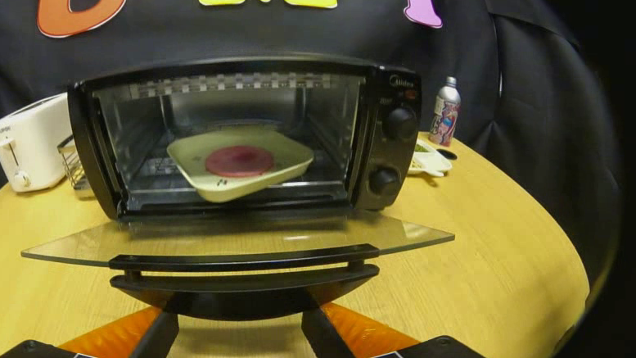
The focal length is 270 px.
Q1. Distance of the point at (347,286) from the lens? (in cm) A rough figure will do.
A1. 11 cm.

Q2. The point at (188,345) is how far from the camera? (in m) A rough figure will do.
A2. 0.14 m from the camera.

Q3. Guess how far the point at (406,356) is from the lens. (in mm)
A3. I'd say 74 mm.

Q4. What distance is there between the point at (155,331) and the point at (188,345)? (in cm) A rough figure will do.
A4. About 8 cm.

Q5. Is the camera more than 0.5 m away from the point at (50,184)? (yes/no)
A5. no

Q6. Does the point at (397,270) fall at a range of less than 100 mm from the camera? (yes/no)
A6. no

